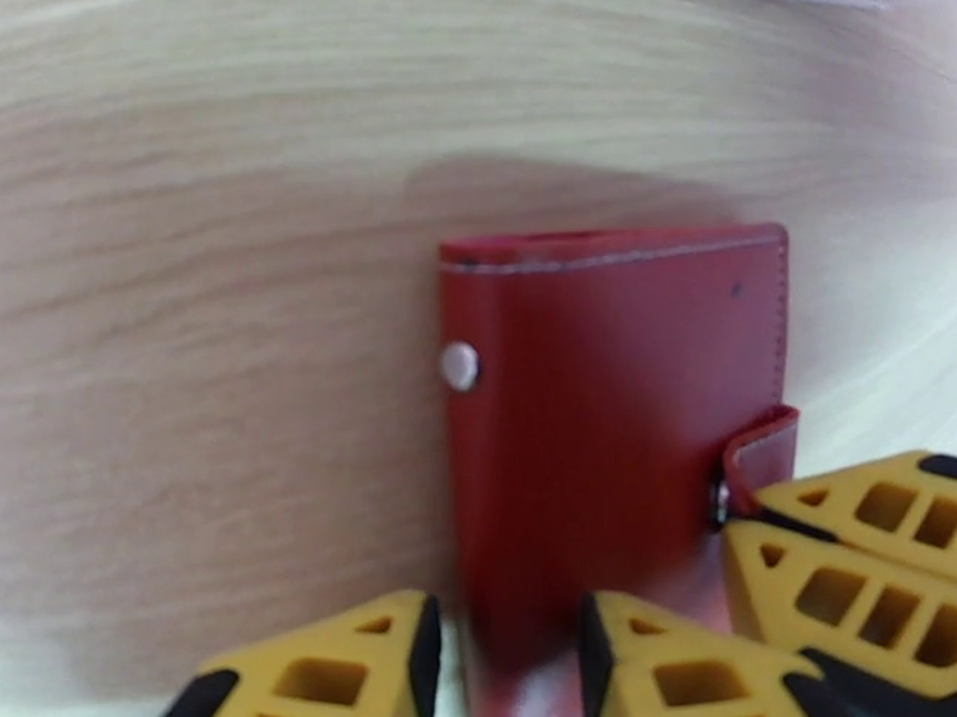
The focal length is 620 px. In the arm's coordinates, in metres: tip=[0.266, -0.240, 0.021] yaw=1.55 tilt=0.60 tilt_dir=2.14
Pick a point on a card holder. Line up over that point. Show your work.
Card holder: at (598, 412)
Where the gripper would land: (516, 613)
Gap right in the image ≈ 0.013 m
Gap up in the image ≈ 0.032 m
Image right, in the arm's axes = (cos(yaw), sin(yaw)) = (cos(1.55), sin(1.55)) = (0.021, 1.000)
Image up, in the arm's axes = (-sin(yaw), cos(yaw)) = (-1.000, 0.021)
Move = gap right · image right + gap up · image up = 0.013 · (0.021, 1.000) + 0.032 · (-1.000, 0.021) = (-0.032, 0.014) m
Goal = tip + move = (0.266, -0.240) + (-0.032, 0.014) = (0.234, -0.226) m
Distance to move = √((-0.032)² + 0.014²) = 0.035 m
Already lined up (within 0.02 m)? 0.035 ≥ 0.02, so no
